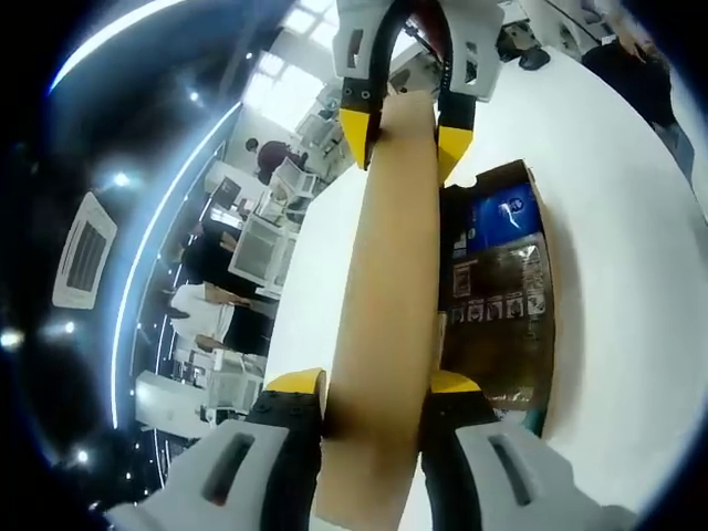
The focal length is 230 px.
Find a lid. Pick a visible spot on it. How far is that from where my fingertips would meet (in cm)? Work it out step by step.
Where the fingertips would meet: at (363, 357), depth ≈ 12.4 cm
Lid: at (382, 289), depth ≈ 9.8 cm
Forward = object depth - fingertip depth = 9.8 - 12.4 = -2.6 cm
Right of the fingertips ≈ 0.9 cm
Down from the fingertips ≈ -4.1 cm
Straight-line distance = √(forward² + right² + down²) = √((-2.6)² + 0.9² + (-4.1)²) = 4.9 cm
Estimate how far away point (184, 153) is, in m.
3.078
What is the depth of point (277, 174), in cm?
261.5
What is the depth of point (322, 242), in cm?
75.8
